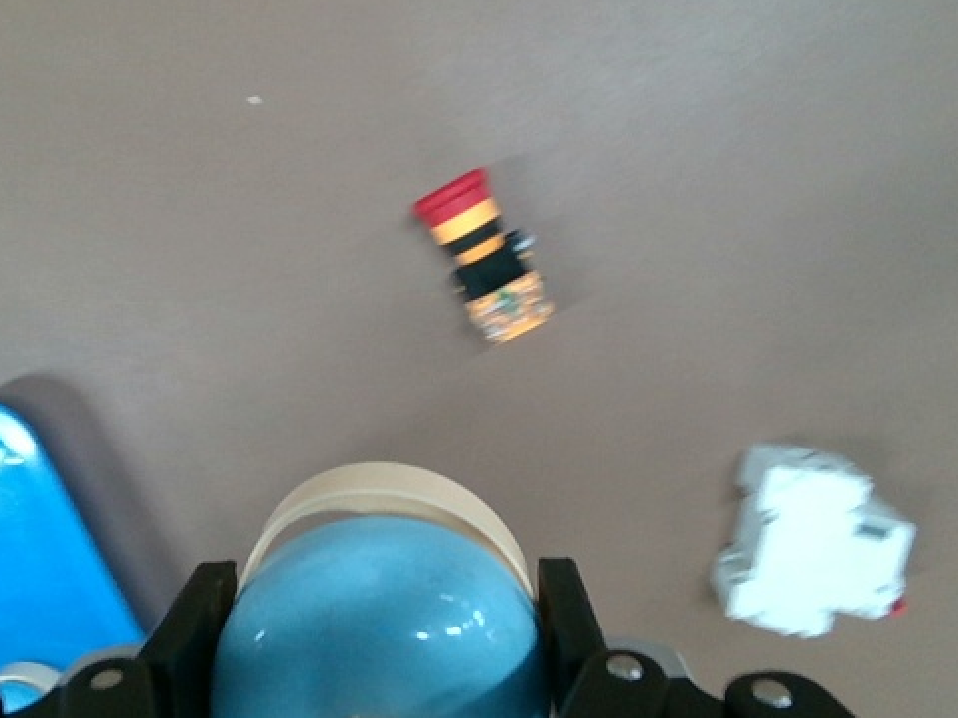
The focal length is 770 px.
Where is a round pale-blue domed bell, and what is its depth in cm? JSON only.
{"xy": [382, 635], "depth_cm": 11.7}
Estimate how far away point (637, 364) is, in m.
0.377
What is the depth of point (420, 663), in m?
0.117
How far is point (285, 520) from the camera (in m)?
0.145
